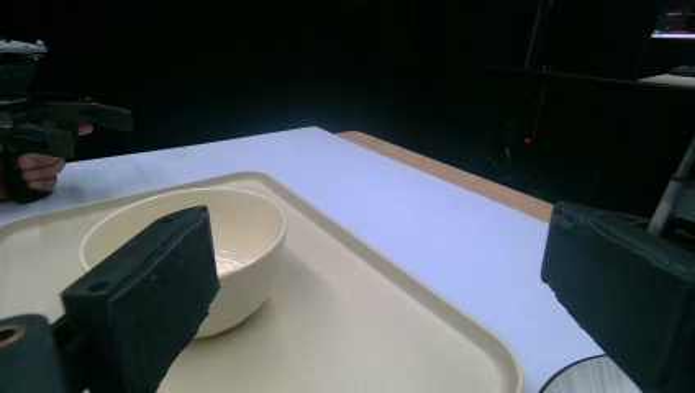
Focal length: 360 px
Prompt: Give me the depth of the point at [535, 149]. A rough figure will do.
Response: 187 cm.

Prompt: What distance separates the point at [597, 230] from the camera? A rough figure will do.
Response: 7 cm.

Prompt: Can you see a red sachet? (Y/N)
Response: N.

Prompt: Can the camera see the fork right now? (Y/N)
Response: N.

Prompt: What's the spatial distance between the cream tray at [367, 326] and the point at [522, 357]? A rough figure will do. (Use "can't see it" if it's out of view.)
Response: 10 cm.

